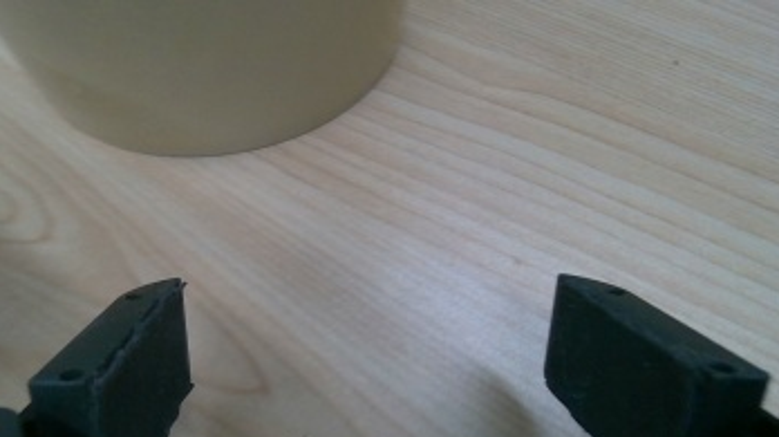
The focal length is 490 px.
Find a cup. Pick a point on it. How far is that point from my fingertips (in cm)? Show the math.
Where the fingertips would meet: pixel (364, 297), depth ≈ 11.2 cm
Cup: pixel (180, 77), depth ≈ 12.0 cm
Forward = object depth − fingertip depth = 12.0 − 11.2 = 0.8 cm
Right of the fingertips ≈ -4.5 cm
Down from the fingertips ≈ -5.4 cm
Total distance = √(forward² + right² + down²) = √(0.8² + (-4.5)² + (-5.4)²) = 7.1 cm
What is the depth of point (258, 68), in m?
0.123
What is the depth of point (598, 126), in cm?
14.9
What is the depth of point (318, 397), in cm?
11.1
